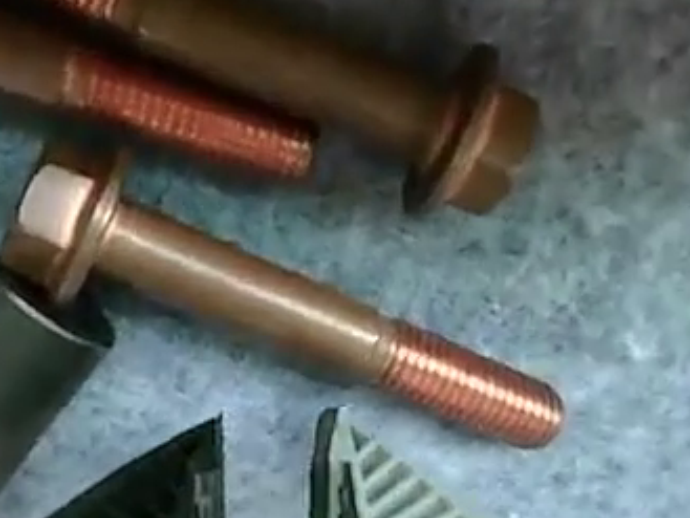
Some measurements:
Comparing point [217, 108] and point [479, 500], the more distant object is point [479, 500].
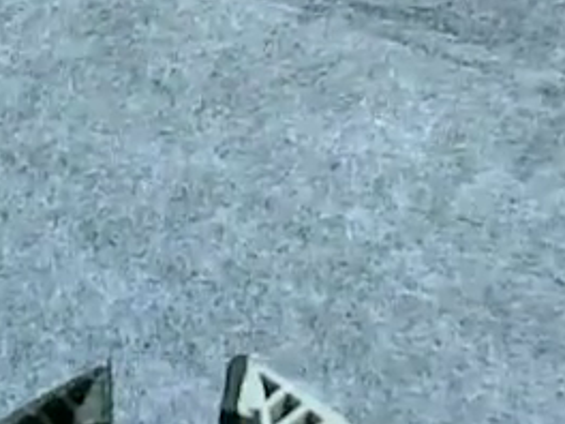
Comparing point [482, 320] and point [165, 88], the more distant object is point [165, 88].
